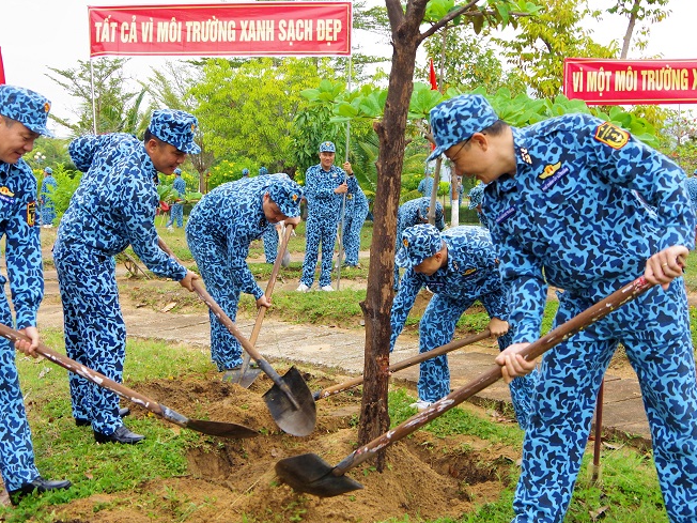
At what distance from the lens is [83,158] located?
4.98 meters

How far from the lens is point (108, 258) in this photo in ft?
15.3

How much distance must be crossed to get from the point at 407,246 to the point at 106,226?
1.74 metres

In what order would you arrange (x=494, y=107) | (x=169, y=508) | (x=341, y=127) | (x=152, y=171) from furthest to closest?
(x=341, y=127), (x=494, y=107), (x=152, y=171), (x=169, y=508)

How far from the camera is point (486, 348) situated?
24.3 feet

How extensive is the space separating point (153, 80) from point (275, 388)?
107 feet

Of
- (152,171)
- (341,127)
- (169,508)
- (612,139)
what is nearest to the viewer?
(612,139)

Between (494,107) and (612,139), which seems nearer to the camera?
(612,139)

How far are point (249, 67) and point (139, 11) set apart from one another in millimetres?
16367

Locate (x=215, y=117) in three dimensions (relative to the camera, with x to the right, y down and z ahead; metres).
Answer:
(-4.38, -4.76, 26.40)

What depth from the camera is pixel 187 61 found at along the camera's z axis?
34591 millimetres

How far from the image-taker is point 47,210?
899 inches

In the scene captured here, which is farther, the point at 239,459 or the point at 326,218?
the point at 326,218

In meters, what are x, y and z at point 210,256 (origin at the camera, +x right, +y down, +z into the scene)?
(-1.05, -0.04, 6.10)

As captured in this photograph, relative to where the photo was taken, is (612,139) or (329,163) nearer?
(612,139)

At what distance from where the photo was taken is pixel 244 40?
10.3m

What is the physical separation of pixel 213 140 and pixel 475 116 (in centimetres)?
2438

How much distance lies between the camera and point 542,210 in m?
3.01

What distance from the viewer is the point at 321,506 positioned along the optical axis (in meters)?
3.67

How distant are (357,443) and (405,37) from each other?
79.3 inches

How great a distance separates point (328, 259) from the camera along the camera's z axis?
1137 centimetres

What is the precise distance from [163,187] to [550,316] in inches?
326

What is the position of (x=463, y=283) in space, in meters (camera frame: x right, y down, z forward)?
(0.69, 0.13, 4.82)
